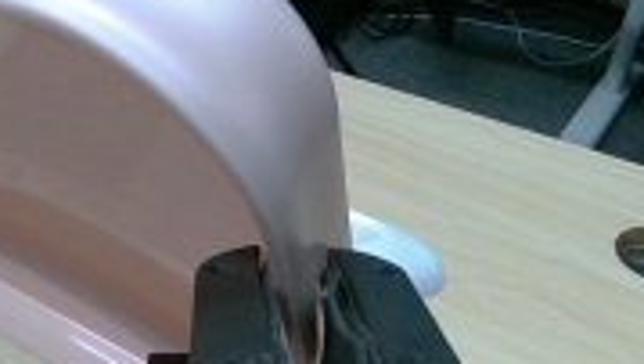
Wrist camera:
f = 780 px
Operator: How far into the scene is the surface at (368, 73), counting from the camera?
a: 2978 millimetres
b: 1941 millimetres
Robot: b
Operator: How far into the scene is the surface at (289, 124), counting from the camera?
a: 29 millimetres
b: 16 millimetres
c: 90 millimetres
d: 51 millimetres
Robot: c
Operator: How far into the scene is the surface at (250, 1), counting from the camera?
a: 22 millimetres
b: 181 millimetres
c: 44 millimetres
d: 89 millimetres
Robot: d
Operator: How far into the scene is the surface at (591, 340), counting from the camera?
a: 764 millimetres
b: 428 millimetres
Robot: b
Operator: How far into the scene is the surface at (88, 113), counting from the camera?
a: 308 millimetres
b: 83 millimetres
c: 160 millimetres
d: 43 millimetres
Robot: c
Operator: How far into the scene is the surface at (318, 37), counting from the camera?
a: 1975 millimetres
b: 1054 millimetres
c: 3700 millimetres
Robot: a
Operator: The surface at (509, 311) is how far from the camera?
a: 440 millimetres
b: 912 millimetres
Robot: a
